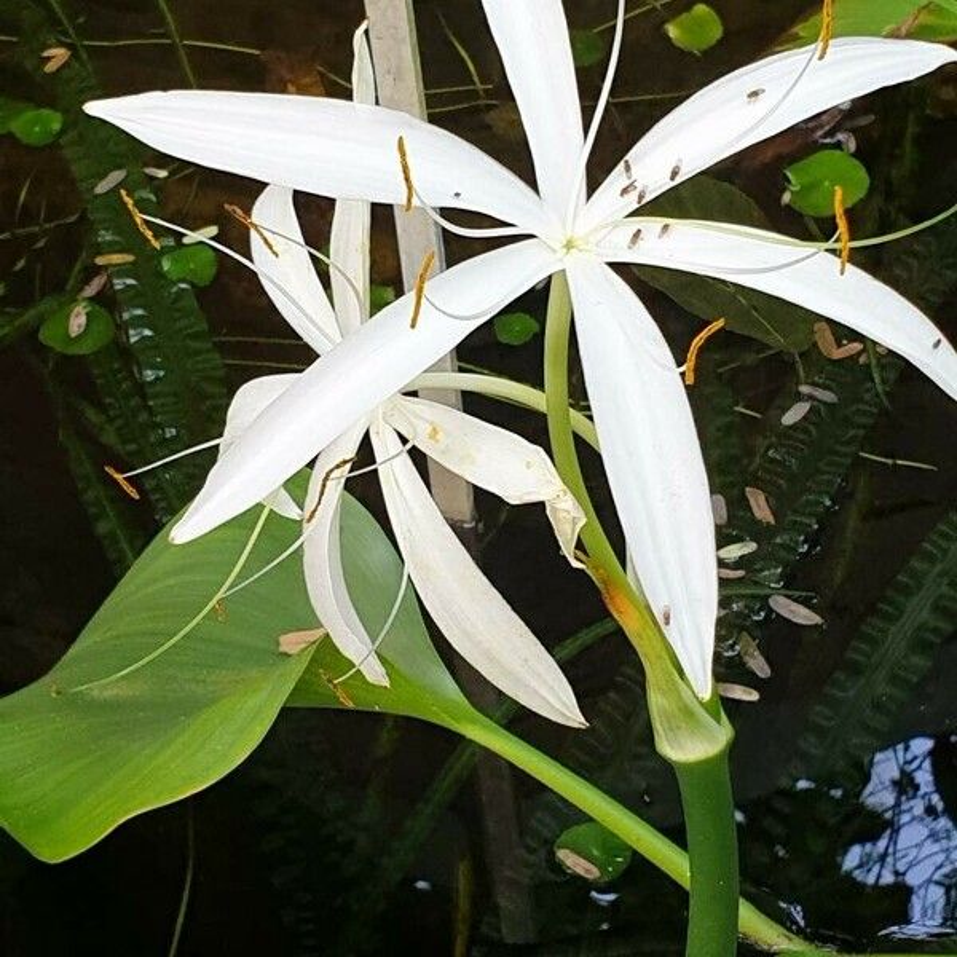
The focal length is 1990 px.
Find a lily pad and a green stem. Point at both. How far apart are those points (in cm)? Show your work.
Lily pad: at (825, 181), depth ~ 59.5 cm
Green stem: at (624, 827), depth ~ 41.3 cm
Gap in the image plane ~ 17.7 cm
Depth gap = 59.5 - 41.3 = 18.2 cm
Total distance = sqrt(gap in the image plane**2 + depth gap**2) = sqrt(17.7**2 + 18.2**2) = 25.4 cm
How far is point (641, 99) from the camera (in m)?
0.628
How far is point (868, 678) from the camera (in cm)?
51.6
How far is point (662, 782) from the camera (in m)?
0.517
